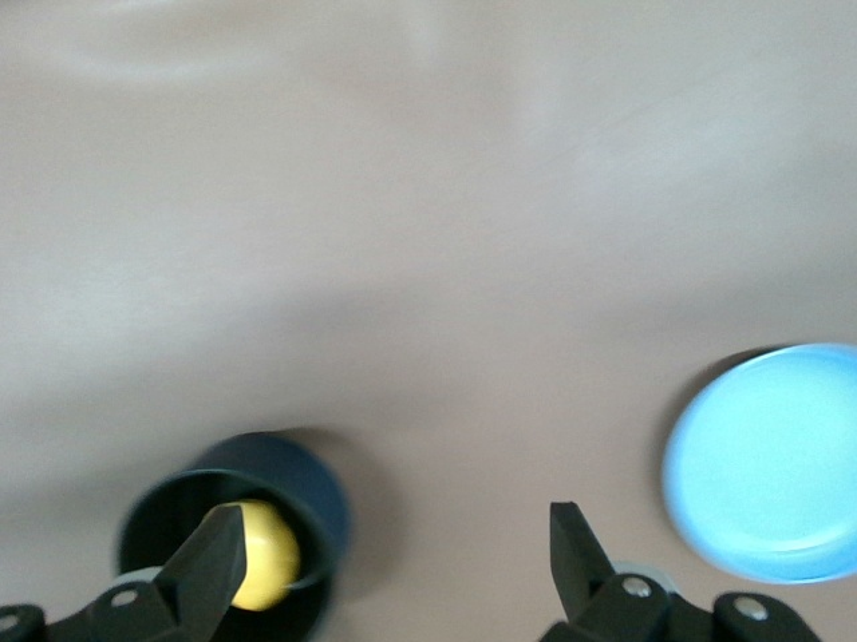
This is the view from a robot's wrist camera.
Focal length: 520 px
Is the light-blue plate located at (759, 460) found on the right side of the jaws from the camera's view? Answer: yep
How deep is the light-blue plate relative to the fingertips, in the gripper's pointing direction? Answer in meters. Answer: 0.241 m forward.
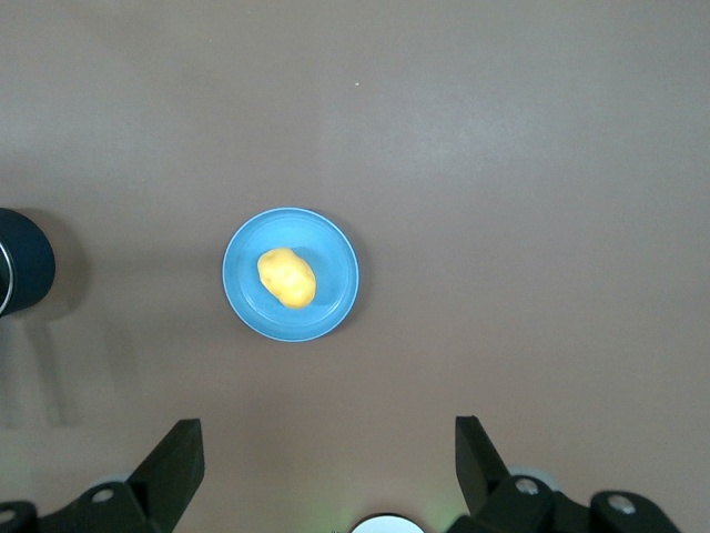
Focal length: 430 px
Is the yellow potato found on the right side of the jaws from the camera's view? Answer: nope
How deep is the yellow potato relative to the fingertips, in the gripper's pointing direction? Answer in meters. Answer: 0.414 m forward.
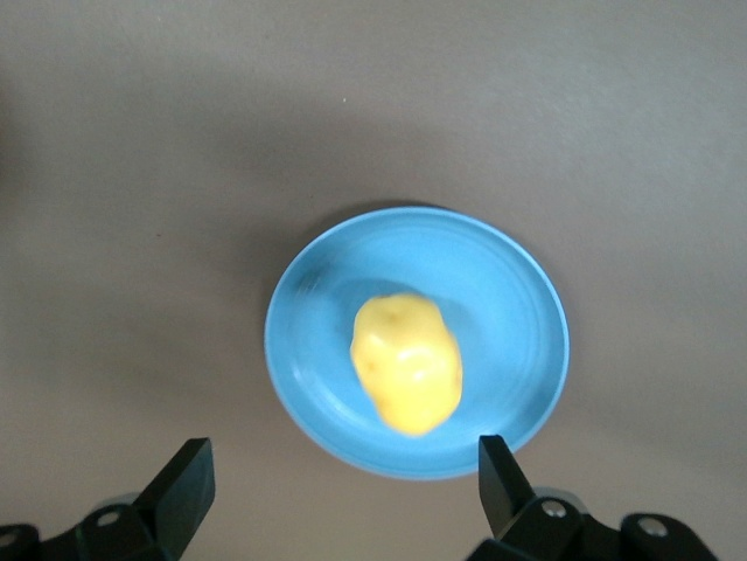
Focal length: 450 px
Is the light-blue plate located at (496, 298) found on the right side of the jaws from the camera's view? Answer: yep
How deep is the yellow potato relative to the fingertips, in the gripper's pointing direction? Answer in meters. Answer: 0.089 m forward.
